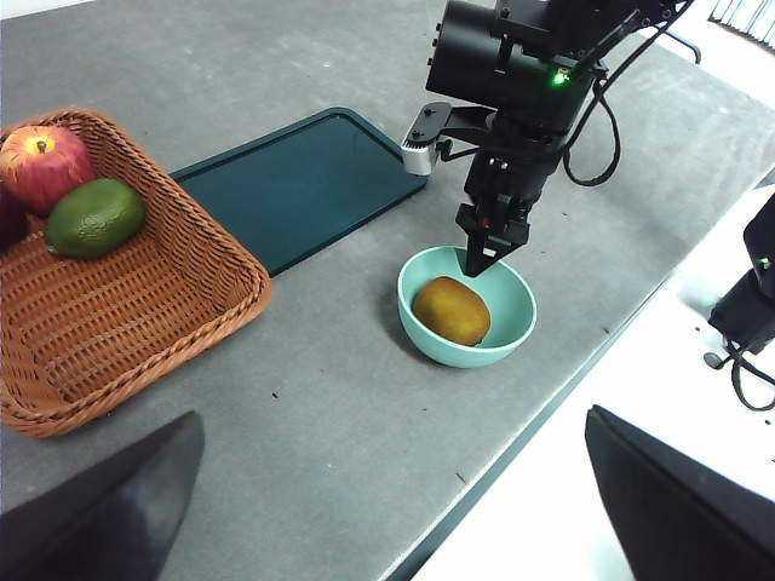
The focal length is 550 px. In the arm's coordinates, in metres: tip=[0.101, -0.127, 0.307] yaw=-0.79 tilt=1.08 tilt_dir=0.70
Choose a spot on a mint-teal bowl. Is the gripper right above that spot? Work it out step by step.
Mint-teal bowl: pixel (510, 299)
Spot straight below the gripper: below the image
Error right in the image ≈ 0.136 m
Error up in the image ≈ 0.255 m
Image right, in the arm's axes = (cos(yaw), sin(yaw)) = (cos(-0.79), sin(-0.79)) = (0.704, -0.710)
Image up, in the arm's axes = (-sin(yaw), cos(yaw)) = (0.710, 0.704)
Move = error right · image right + error up · image up = 0.136 · (0.704, -0.710) + 0.255 · (0.710, 0.704) = (0.277, 0.083) m
Goal = tip + move = (0.101, -0.127) + (0.277, 0.083) = (0.378, -0.044) m
Length of the move = √(0.277² + 0.083²) = 0.289 m
Lined up (within 0.02 m)? 0.289 ≥ 0.02, so no
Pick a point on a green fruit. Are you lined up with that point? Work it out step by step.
Green fruit: pixel (92, 220)
Spot straight below the gripper: below the image
Error right in the image ≈ -0.217 m
Error up in the image ≈ 0.277 m
Image right, in the arm's axes = (cos(yaw), sin(yaw)) = (cos(-0.79), sin(-0.79)) = (0.704, -0.710)
Image up, in the arm's axes = (-sin(yaw), cos(yaw)) = (0.710, 0.704)
Move = error right · image right + error up · image up = -0.217 · (0.704, -0.710) + 0.277 · (0.710, 0.704) = (0.044, 0.349) m
Goal = tip + move = (0.101, -0.127) + (0.044, 0.349) = (0.145, 0.222) m
Length of the move = √(0.044² + 0.349²) = 0.352 m
Lined up (within 0.02 m)? 0.352 ≥ 0.02, so no
